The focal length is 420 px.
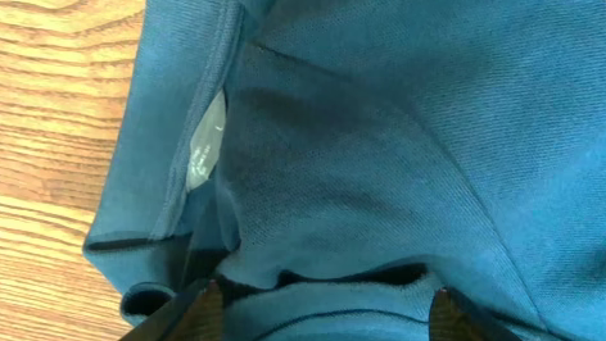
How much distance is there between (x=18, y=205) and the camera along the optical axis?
0.225 m

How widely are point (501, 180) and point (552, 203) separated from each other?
2.7cm

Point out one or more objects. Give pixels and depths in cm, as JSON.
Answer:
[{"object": "pale label", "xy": [209, 142], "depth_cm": 18.4}, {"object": "shirt", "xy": [456, 116], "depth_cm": 14.6}]

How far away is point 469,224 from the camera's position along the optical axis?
15.7cm

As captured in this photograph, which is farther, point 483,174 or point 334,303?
point 334,303

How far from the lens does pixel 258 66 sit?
6.57 inches

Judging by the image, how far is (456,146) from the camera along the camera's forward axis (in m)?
0.148

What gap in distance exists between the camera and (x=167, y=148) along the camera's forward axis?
0.185 meters

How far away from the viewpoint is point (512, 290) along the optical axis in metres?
0.173

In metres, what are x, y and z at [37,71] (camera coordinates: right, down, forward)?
(-0.120, -0.045, 0.195)

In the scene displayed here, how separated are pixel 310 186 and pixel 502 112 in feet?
0.243

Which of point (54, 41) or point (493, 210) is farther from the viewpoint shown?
point (54, 41)

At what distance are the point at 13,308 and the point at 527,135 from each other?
28.6 cm

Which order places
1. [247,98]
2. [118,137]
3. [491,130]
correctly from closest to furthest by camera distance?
[491,130] → [247,98] → [118,137]

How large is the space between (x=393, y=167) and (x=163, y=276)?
0.393 ft

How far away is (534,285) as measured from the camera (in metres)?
0.172

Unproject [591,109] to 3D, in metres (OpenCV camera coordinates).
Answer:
(0.104, -0.022, 0.142)

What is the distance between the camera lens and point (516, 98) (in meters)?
0.143
